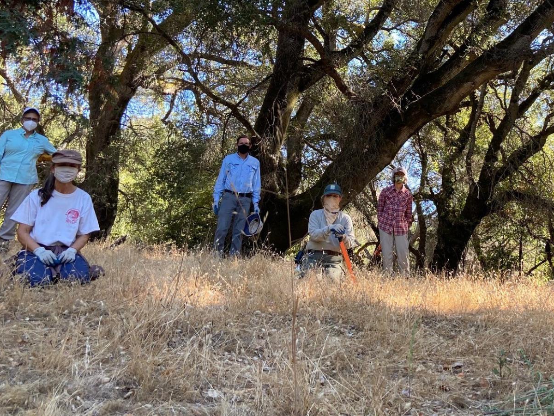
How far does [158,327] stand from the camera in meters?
3.40

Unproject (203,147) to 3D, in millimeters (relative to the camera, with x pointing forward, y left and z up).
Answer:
(11149, 1564, 1285)

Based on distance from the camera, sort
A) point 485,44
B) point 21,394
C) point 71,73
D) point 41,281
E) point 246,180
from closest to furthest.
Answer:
point 21,394, point 41,281, point 71,73, point 246,180, point 485,44

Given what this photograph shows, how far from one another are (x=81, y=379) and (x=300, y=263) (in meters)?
3.84

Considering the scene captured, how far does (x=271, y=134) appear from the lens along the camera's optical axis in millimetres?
9539

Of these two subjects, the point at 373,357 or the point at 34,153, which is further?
the point at 34,153

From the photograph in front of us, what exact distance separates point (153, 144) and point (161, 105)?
2515mm

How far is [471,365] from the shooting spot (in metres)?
3.31

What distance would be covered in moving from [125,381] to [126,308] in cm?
98

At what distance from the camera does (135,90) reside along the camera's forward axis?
41.0ft

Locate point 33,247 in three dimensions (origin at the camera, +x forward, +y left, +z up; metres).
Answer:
(4.54, 2.08, -0.34)

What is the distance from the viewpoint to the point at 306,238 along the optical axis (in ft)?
38.1

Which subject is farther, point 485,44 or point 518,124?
point 518,124

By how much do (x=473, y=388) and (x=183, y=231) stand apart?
34.8 ft

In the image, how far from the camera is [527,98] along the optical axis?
11.9 meters

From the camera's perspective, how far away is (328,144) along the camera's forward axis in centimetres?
1094

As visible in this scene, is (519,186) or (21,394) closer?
(21,394)

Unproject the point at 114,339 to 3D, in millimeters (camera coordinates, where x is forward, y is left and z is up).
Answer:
(3157, 973, -784)

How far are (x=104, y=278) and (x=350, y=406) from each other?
285cm

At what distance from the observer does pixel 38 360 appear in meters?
2.86

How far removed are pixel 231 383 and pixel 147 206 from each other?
38.8 ft

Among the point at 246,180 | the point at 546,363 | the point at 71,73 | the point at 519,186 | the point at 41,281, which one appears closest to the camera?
the point at 546,363

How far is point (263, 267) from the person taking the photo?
5.72 m
